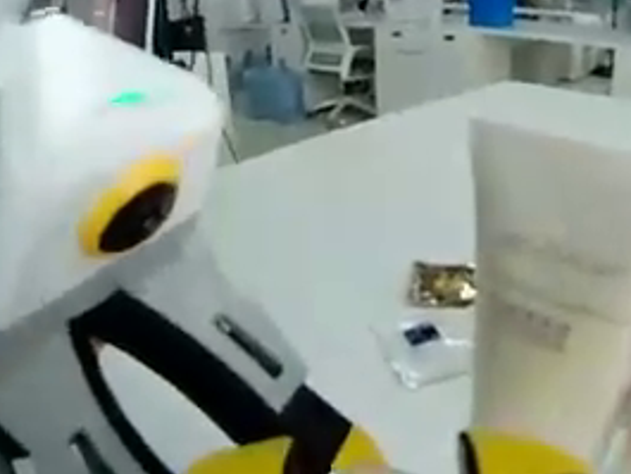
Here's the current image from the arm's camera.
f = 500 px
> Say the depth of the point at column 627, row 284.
94 mm
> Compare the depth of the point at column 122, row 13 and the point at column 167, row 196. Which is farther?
the point at column 122, row 13
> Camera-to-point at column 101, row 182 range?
86 mm
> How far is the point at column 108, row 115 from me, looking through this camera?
86 mm
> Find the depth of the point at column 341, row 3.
3487 mm
